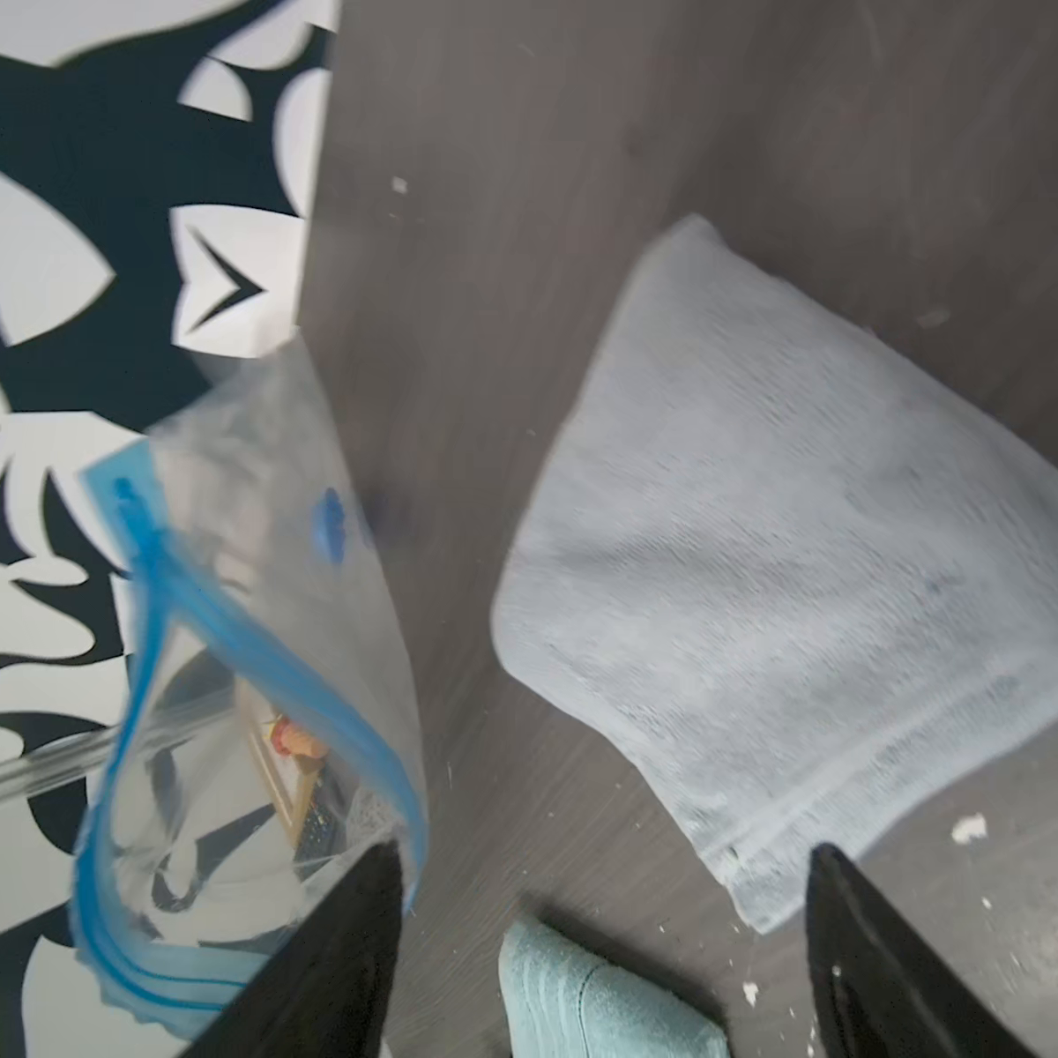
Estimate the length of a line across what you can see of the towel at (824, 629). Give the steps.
Real size ≈ 16.5 cm
Edges: (571, 414), (981, 764)
Size in pixels = √((981 - 571)² + (764 - 414)²) = 539 px
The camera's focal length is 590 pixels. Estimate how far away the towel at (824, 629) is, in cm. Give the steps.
Depth = focal length × real size / size in pixels = 590 × 16.5 / 539 = 18.1 cm
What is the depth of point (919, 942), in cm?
7.3
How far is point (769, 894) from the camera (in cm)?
21.3
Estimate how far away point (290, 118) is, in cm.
41.4
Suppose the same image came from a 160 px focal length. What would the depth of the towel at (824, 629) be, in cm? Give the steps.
Depth = focal length × real size / size in pixels = 160 × 16.5 / 539 = 4.9 cm
